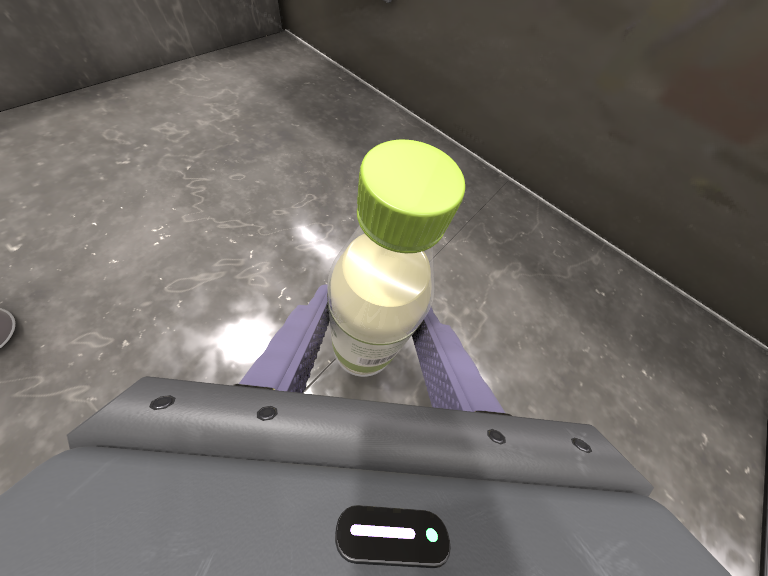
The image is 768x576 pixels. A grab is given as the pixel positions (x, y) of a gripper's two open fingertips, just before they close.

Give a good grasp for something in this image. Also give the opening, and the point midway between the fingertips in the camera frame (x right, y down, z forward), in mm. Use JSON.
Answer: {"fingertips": [[329, 215], [461, 254]], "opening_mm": 56, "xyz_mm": [5, -22, 110]}

